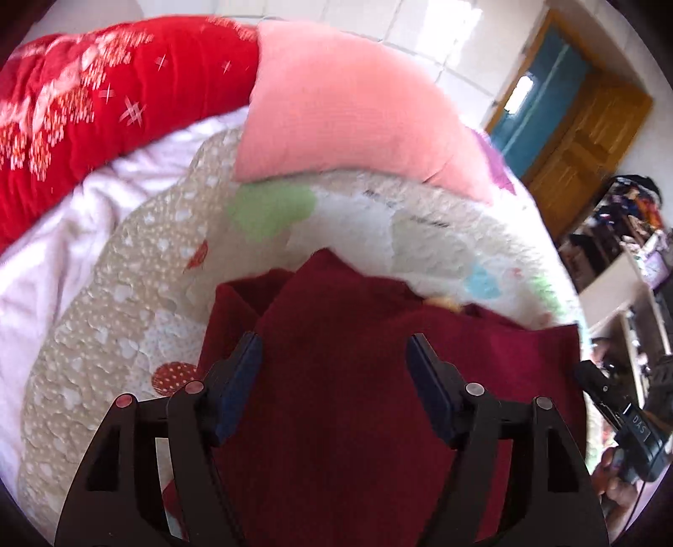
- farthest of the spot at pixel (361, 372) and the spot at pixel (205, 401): The spot at pixel (361, 372)
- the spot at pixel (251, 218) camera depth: 23.6 centimetres
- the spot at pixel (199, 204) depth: 22.9 centimetres
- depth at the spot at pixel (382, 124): 26.0 centimetres
